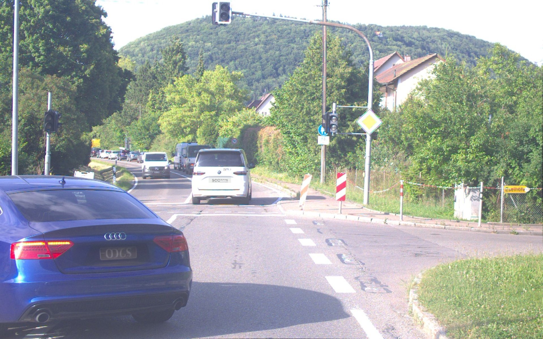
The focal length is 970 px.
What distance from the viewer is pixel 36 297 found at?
7378 mm

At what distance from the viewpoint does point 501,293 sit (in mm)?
10775

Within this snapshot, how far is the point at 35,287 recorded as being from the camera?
24.3ft

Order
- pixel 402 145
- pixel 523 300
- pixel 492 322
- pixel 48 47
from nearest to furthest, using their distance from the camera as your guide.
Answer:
pixel 492 322, pixel 523 300, pixel 402 145, pixel 48 47

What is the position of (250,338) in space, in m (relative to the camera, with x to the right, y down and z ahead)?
(-0.17, 1.48, 8.35)

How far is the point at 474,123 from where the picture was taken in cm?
2664

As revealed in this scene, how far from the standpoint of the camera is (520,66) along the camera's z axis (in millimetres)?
27809

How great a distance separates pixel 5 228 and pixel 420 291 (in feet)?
16.4

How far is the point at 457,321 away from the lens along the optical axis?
8.54 m

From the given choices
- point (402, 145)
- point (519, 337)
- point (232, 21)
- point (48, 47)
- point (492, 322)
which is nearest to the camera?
point (519, 337)

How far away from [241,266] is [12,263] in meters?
6.88

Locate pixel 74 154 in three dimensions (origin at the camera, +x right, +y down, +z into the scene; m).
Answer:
(-9.84, -0.55, 48.84)

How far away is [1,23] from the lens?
68705 mm

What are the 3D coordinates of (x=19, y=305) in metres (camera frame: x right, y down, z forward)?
(-1.92, 1.06, 7.44)

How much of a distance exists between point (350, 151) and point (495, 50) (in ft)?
81.6

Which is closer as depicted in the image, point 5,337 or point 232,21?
point 5,337

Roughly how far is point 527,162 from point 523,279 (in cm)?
1547

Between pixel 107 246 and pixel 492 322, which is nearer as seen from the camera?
pixel 107 246

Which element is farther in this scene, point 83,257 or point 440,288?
point 440,288

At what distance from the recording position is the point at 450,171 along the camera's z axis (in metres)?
28.9

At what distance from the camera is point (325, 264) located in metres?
14.3

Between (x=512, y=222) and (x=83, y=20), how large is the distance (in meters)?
49.5

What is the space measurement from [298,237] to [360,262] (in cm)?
466
